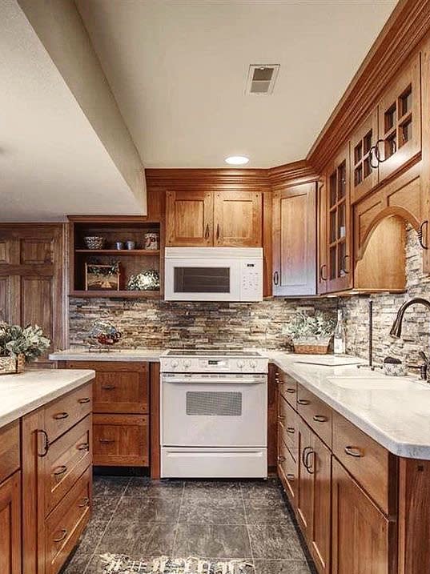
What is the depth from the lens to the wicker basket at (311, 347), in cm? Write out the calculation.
Edges: (292, 348), (330, 348)
Real span across the line of sight ≈ 29.2 cm
Span in pixels = 330 - 292 = 38 px
Focal length ≈ 490 px
Distance = focal length · real span / span in pixels = 490 · 29.2 / 38 = 376.5 cm
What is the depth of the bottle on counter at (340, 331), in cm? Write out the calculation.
Edges: (339, 308), (339, 354)
Real span across the line of sight ≈ 35.9 cm
Span in pixels = 354 - 308 = 46 px
Distance = focal length · real span / span in pixels = 490 · 35.9 / 46 = 382.4 cm
